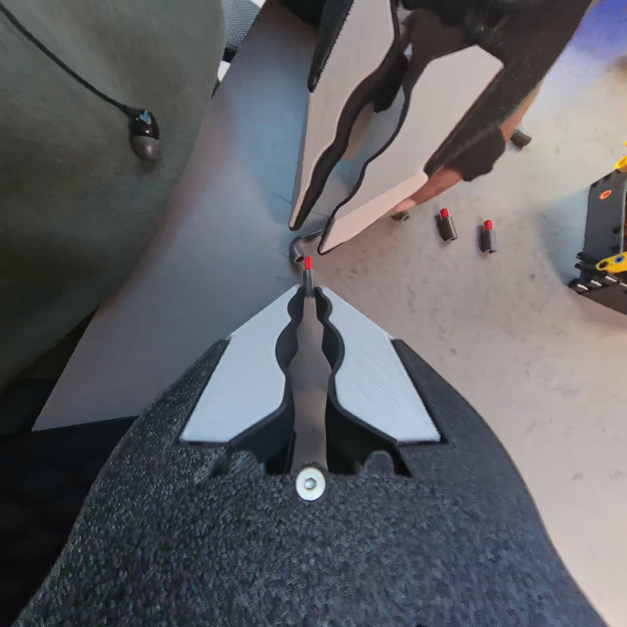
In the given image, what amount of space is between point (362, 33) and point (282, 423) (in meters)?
0.154

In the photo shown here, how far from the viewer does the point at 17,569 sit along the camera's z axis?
9.6cm

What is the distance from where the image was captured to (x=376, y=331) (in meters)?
0.099

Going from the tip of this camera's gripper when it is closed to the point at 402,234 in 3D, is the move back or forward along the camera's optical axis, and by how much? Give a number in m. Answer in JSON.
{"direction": "forward", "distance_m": 0.030}

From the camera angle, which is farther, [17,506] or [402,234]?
[402,234]

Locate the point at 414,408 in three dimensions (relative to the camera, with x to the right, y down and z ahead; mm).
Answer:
(27, 25, 71)

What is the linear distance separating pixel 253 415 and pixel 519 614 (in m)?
0.057

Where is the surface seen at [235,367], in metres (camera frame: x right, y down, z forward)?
(-0.025, 0.017, 0.083)

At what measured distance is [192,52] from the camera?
13.8 centimetres

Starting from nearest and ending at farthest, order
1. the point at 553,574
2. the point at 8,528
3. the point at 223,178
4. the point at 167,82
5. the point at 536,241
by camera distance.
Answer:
the point at 553,574
the point at 8,528
the point at 167,82
the point at 223,178
the point at 536,241

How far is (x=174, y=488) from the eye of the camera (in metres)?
0.054

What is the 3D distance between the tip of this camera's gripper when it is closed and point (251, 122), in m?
0.133

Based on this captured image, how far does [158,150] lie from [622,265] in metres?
0.280

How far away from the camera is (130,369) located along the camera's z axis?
13.7 centimetres

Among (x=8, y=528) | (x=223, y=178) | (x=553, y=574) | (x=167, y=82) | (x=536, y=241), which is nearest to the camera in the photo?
(x=553, y=574)

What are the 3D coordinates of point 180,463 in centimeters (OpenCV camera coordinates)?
(-2.9, 3.3, 5.8)

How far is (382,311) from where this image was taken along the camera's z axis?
166mm

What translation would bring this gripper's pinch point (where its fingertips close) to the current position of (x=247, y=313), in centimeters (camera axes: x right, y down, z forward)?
(-3.9, 1.5, 0.1)

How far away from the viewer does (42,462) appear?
0.107 m

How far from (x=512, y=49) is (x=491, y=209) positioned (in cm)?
12.4

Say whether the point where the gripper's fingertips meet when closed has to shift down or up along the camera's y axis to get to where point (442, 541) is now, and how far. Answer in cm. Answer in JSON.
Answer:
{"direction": "down", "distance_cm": 5.3}

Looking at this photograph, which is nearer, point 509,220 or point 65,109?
point 65,109

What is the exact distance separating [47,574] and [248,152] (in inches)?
9.01

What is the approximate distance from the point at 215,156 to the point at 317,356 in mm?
148

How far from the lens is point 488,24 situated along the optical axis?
0.318ft

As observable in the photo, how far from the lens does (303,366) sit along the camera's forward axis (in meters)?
0.151

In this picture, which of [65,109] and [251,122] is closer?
[65,109]
